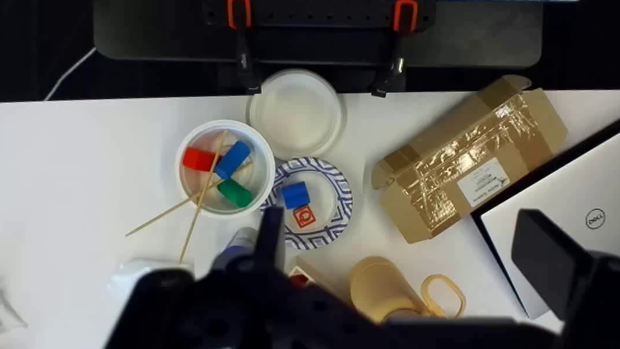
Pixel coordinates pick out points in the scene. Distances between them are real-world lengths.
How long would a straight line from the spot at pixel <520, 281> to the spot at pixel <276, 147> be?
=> 18.7 inches
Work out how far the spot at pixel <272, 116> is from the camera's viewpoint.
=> 28.3 inches
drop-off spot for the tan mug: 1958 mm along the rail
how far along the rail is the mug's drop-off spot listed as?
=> it's listed as 1958 mm along the rail.
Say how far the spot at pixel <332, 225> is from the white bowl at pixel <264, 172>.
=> 5.9 inches
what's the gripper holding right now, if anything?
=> nothing that i can see
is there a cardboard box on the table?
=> yes, there's a brown cardboard box on the table.
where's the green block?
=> it's in the white bowl, next to a blue block.
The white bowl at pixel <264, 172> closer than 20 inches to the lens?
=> no
